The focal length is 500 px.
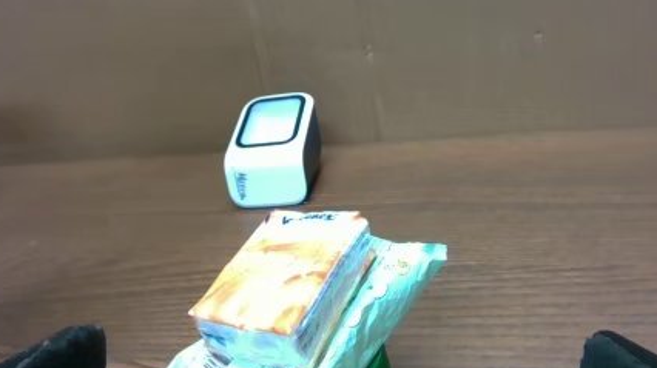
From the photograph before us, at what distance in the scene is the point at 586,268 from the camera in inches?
14.26

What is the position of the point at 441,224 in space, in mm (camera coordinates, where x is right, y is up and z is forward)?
(103, -36, 453)

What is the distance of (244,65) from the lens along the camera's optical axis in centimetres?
65.7

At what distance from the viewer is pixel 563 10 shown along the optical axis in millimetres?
507

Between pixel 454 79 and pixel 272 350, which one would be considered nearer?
pixel 272 350

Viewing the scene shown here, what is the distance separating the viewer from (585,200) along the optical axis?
0.438 metres

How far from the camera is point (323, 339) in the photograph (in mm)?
200

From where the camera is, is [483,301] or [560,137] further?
[560,137]

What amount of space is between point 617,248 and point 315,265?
280 mm

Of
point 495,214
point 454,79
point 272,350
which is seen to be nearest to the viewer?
point 272,350

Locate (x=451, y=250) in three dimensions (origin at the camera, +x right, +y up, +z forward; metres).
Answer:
(0.102, -0.055, 0.415)

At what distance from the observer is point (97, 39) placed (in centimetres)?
71.0

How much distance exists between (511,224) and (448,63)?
22.7 cm

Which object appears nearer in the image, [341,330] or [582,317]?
[341,330]

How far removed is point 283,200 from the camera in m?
0.535

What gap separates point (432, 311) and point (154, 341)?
0.692 ft

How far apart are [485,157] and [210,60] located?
1.237 feet

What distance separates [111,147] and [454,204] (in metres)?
0.570

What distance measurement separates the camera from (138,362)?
0.370m

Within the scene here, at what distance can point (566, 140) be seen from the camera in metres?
0.546

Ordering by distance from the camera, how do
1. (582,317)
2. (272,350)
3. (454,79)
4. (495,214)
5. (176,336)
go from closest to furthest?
1. (272,350)
2. (582,317)
3. (176,336)
4. (495,214)
5. (454,79)

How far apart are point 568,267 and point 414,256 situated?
19.1 centimetres

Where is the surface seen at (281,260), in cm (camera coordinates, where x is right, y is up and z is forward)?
(-2.0, -3.3, 21.6)
